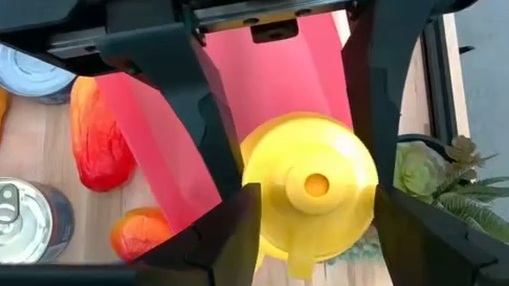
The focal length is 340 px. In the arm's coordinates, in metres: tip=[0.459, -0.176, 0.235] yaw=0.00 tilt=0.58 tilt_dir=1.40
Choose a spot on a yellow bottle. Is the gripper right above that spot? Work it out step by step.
Yellow bottle: at (308, 159)
Going straight down, the gripper lands at: (319, 197)
Error right in the picture ~ -0.004 m
Error up in the picture ~ 0.012 m
Picture right, in the arm's axes = (cos(yaw), sin(yaw)) = (cos(0.00), sin(0.00)) = (1.000, 0.000)
Picture up, in the arm's axes = (-sin(yaw), cos(yaw)) = (0.000, 1.000)
Move = error right * picture right + error up * picture up = -0.004 * (1.000, 0.000) + 0.012 * (0.000, 1.000) = (-0.004, 0.012) m
Target = tip + move = (0.459, -0.176) + (-0.004, 0.012) = (0.455, -0.164) m
Distance to move = sqrt((-0.004)**2 + 0.012**2) = 0.013 m
Lined up (within 0.02 m)? 0.013 < 0.02, so yes
